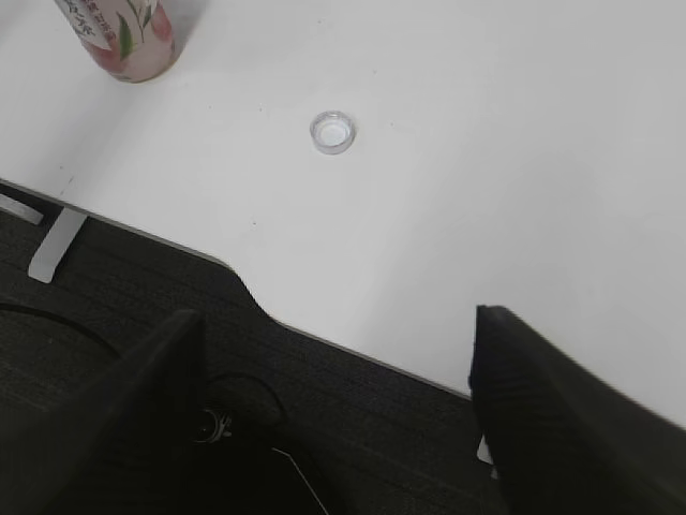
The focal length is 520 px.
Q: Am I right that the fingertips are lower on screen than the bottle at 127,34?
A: Yes.
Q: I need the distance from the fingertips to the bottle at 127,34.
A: The straight-line distance between the gripper tips and the bottle at 127,34 is 13.0 inches.
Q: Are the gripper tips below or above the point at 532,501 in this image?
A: The gripper tips appear above the point at 532,501 in the image.
